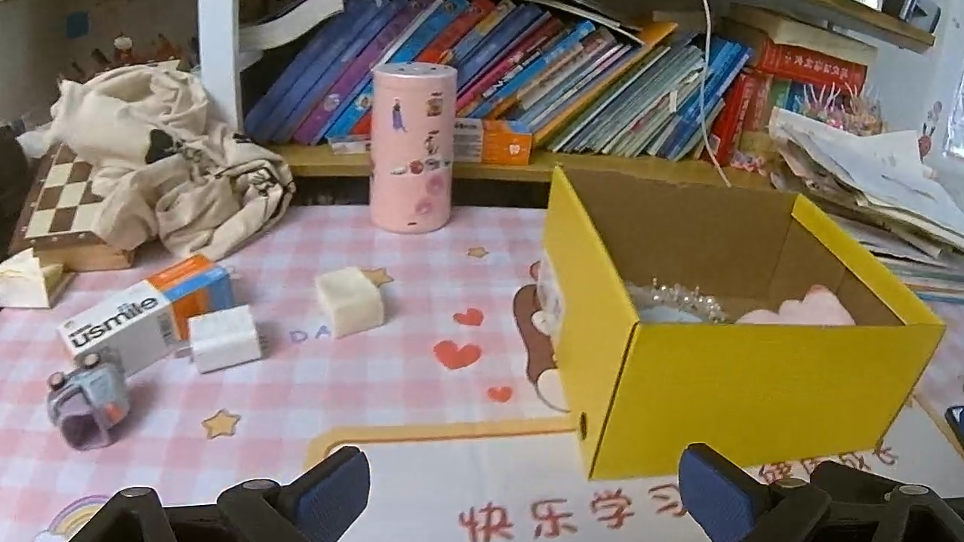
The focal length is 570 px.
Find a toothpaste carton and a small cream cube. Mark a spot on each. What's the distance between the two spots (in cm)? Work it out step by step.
Toothpaste carton: pixel (140, 322), depth: about 34.1 cm
Small cream cube: pixel (350, 302), depth: about 41.0 cm
Offset in the image plane: about 14.8 cm
Depth offset = 41.0 - 34.1 = 6.9 cm
Distance = sqrt(offset in the image plane^2 + depth offset^2) = sqrt(14.8^2 + 6.9^2) = 16.3 cm
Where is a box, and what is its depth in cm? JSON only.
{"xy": [765, 394], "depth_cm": 31.1}
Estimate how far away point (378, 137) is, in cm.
51.6
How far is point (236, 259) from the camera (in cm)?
49.1
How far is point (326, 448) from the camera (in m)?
0.327
